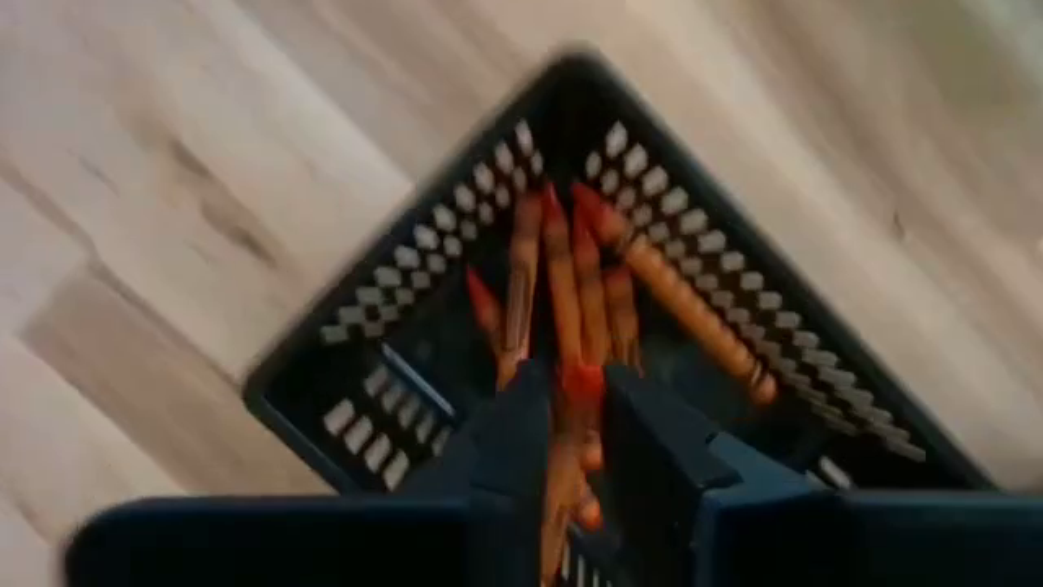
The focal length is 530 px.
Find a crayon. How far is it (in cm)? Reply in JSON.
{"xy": [660, 278], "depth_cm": 15.8}
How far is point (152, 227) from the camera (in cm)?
17.3
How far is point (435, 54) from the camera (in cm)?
16.5
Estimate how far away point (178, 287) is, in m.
0.17
